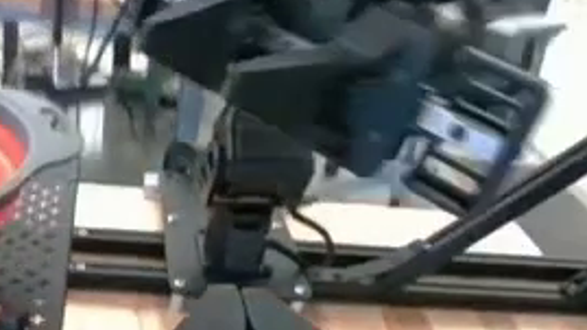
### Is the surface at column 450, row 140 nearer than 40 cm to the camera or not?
yes

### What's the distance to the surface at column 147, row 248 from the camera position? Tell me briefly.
64.7 cm.

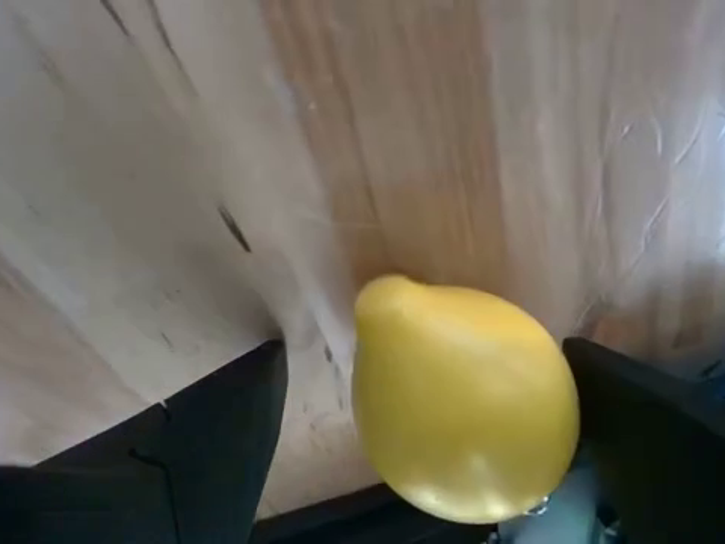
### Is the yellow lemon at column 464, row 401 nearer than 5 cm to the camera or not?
no

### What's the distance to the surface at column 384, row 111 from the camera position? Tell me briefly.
7.9 cm.

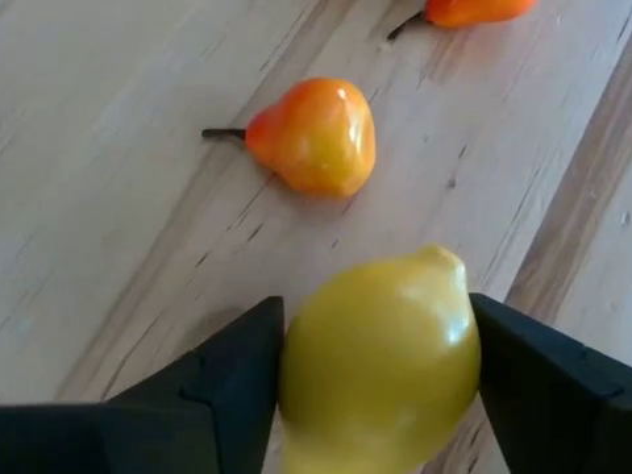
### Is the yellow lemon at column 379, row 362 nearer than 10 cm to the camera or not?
yes

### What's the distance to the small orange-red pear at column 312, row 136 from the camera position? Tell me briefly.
10.3 cm.

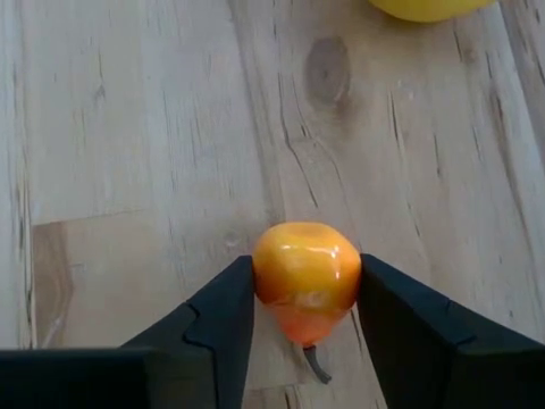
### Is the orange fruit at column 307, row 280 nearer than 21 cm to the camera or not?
yes

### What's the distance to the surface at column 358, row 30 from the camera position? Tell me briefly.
13.3 cm.

